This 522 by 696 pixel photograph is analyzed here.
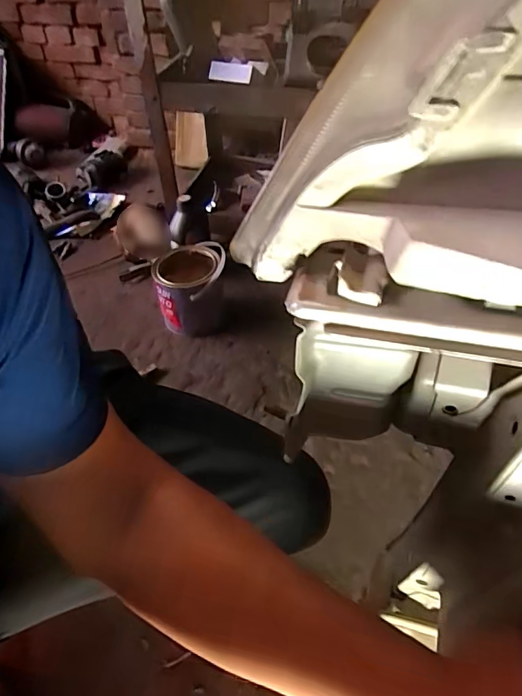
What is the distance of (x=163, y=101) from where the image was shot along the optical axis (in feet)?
3.564

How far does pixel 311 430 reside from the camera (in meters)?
0.370

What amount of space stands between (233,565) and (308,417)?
11.8 cm

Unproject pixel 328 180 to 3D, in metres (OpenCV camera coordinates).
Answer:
(0.027, -0.068, 0.194)

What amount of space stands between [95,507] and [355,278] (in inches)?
9.79

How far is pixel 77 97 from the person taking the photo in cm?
191.4

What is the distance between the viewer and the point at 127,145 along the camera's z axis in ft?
6.001

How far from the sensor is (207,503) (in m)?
0.360

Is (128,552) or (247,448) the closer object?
(128,552)

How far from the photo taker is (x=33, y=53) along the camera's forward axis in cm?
183.1

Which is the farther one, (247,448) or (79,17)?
(79,17)

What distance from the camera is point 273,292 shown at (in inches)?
48.54

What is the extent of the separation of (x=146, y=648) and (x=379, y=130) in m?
0.789

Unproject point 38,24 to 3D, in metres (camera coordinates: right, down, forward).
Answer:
(-0.838, -1.217, 1.749)

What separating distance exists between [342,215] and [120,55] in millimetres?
1859

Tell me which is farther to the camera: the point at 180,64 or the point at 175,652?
the point at 180,64

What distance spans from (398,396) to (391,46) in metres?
0.215

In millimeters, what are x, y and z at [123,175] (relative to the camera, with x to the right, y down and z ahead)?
(-494, -615, 1663)

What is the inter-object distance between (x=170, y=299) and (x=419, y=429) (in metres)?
0.815

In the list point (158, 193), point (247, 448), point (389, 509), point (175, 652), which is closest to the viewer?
point (247, 448)

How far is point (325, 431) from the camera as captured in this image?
0.371 m

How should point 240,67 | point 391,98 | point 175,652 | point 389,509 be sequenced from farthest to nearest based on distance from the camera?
1. point 240,67
2. point 389,509
3. point 175,652
4. point 391,98

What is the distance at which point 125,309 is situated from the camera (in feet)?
4.159
